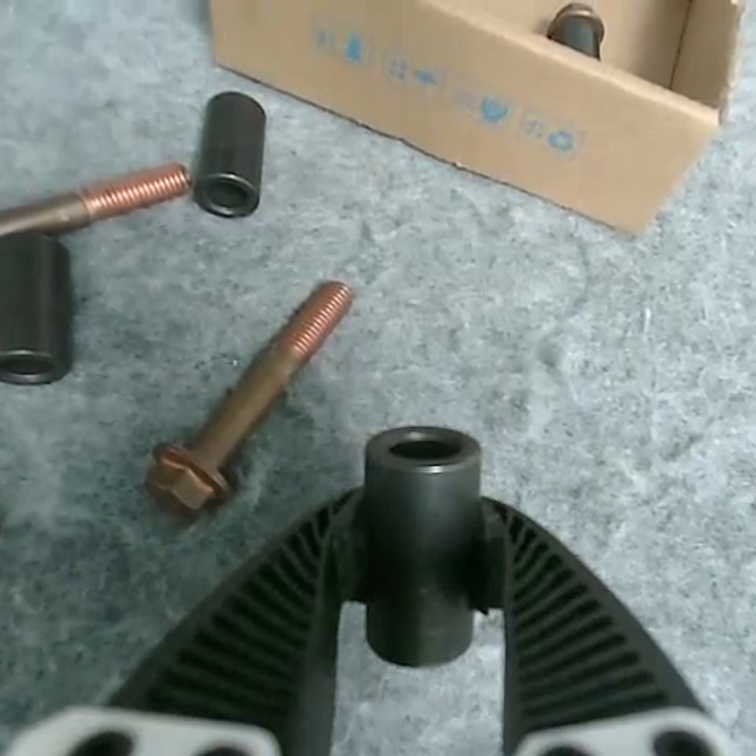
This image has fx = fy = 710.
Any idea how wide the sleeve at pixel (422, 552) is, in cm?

2.0 centimetres

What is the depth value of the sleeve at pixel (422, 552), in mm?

117 millimetres

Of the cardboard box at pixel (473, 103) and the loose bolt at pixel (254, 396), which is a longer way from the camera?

the cardboard box

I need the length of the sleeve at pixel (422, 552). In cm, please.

4.1 centimetres

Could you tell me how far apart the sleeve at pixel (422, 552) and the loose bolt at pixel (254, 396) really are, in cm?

7.7 centimetres

